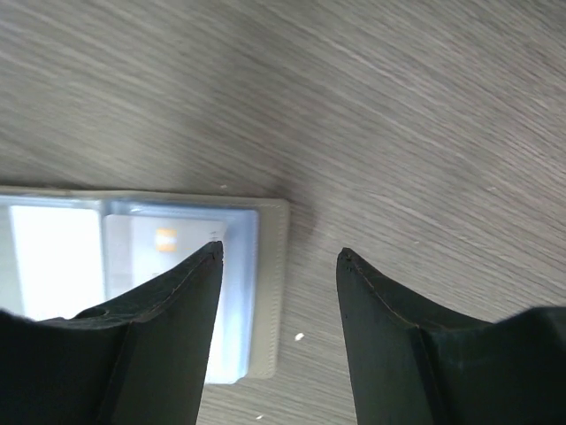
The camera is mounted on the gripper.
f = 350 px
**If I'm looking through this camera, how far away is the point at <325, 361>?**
From where the picture was taken, the point at <325, 361> is about 20.3 cm away.

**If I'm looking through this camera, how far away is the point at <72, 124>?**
From where the picture was taken, the point at <72, 124> is about 15.2 cm away.

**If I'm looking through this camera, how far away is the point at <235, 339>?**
From where the picture was taken, the point at <235, 339> is about 18.2 cm away.

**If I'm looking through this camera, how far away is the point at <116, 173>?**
From where the picture was taken, the point at <116, 173> is about 16.0 cm away.

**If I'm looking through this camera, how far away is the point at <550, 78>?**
From where the picture was taken, the point at <550, 78> is about 16.7 cm away.

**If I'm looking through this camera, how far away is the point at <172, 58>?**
From where the picture was taken, the point at <172, 58> is about 14.9 cm away.

